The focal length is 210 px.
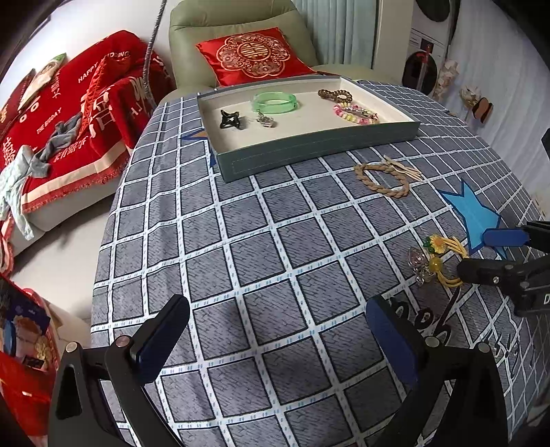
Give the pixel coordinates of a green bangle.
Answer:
(274, 102)

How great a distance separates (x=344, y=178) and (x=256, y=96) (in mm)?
218

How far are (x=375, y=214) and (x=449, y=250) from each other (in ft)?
0.28

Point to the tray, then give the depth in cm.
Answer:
[309, 151], 21.1 cm

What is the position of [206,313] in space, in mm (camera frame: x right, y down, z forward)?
(-50, 55, 137)

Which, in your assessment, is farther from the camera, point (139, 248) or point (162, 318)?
point (139, 248)

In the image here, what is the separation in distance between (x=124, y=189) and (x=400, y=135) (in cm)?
37.3

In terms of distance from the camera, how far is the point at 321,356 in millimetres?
117

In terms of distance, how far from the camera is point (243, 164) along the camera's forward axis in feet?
0.63

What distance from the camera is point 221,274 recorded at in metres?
0.15

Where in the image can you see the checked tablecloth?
(241, 261)

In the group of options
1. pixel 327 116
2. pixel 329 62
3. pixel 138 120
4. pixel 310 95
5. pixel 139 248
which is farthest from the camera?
pixel 329 62

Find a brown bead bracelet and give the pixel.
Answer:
(335, 95)

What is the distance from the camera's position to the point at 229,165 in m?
0.19

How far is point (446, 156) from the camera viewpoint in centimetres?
24.2

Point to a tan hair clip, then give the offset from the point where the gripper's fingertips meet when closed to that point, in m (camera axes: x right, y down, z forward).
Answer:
[402,169], offset (0.151, -0.114, 0.084)

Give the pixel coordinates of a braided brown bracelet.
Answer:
(382, 179)

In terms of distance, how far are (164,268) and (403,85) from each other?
1.97 metres

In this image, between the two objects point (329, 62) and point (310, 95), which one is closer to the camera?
point (310, 95)

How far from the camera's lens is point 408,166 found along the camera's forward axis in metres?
0.22

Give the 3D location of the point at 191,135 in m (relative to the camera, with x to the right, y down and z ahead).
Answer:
(-0.126, -0.145, 0.268)

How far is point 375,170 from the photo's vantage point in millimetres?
212

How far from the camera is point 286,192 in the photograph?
0.637ft
